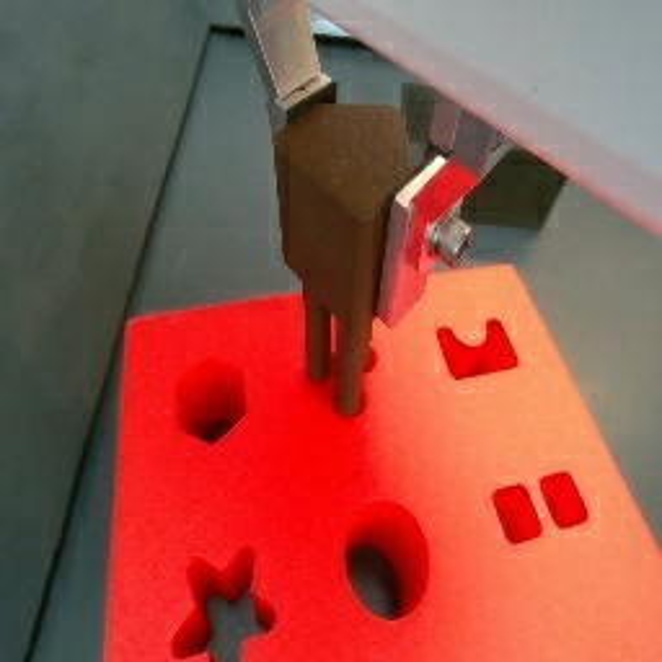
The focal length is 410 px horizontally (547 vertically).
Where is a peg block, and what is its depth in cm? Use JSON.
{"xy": [249, 492], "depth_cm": 17.4}
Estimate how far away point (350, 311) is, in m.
0.139
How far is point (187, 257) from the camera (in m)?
0.301
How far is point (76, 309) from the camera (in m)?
0.238
